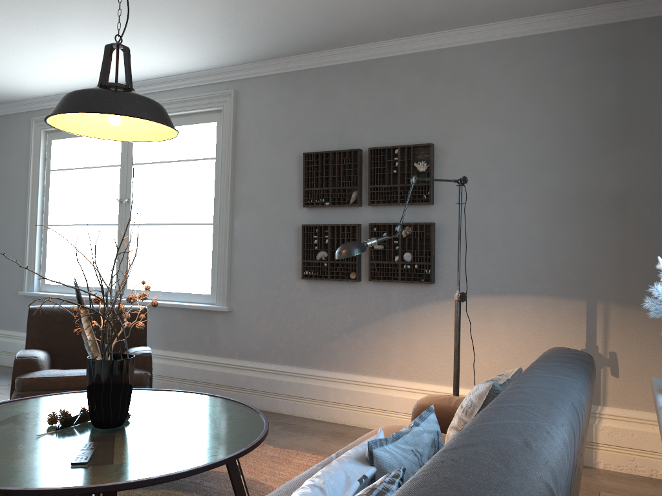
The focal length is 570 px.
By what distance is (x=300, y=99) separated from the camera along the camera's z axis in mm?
4449

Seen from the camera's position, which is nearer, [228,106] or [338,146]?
[338,146]

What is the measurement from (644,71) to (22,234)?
5.73 meters

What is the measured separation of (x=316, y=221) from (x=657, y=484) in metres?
2.69

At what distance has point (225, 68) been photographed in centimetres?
470

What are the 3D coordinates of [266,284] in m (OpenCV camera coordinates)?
(-0.51, 0.32, 4.53)

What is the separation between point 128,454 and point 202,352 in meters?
2.90

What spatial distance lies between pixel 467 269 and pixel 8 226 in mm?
4885

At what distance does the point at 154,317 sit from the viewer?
5.05 m

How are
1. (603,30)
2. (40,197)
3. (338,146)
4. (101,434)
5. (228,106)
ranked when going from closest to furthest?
(101,434) < (603,30) < (338,146) < (228,106) < (40,197)

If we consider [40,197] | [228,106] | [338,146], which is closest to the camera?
[338,146]

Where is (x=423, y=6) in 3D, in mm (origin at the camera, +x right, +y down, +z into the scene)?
(564, -1454, 3507)

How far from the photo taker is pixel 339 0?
11.3 feet

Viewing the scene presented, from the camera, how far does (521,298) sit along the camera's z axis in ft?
11.9

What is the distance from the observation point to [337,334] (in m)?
4.22

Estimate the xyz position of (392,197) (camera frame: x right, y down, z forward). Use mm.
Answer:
(432, -324, 4011)

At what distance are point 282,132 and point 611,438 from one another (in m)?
3.08

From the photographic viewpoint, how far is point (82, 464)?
1819 mm

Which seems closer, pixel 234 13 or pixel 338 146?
pixel 234 13

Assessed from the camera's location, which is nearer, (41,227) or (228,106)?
(228,106)

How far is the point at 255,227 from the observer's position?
4.60 metres

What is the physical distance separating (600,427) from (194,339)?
10.2 feet

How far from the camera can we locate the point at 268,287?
4.51 meters
